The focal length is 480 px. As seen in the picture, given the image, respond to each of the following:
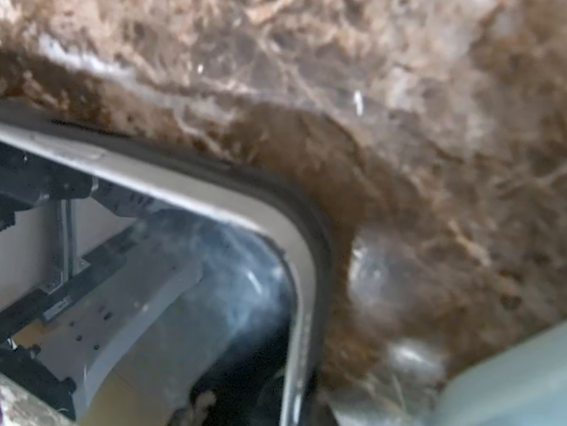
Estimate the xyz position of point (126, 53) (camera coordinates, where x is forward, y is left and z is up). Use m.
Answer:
(0.090, 0.031, 0.029)

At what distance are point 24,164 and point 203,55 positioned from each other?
4.3 centimetres

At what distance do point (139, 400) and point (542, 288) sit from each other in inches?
3.28

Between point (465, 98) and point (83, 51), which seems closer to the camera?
point (465, 98)

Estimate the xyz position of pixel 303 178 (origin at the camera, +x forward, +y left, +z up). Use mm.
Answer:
(87, -3, 6)

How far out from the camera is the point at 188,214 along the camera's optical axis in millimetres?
82

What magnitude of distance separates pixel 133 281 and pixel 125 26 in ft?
0.151

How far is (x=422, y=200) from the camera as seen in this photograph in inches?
3.15

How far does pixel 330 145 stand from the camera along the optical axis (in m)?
0.082

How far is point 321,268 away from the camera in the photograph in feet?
0.269

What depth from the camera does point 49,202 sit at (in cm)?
9.5

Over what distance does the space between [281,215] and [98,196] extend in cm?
3.6

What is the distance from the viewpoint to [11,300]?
11.5cm

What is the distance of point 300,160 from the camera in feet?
0.280

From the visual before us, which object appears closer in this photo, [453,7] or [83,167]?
[453,7]

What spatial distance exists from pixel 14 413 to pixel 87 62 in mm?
127

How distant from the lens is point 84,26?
9.1 centimetres

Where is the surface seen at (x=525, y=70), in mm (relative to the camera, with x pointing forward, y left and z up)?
(67, -33, 19)

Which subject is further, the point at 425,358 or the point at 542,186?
the point at 425,358

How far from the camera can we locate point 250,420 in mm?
97
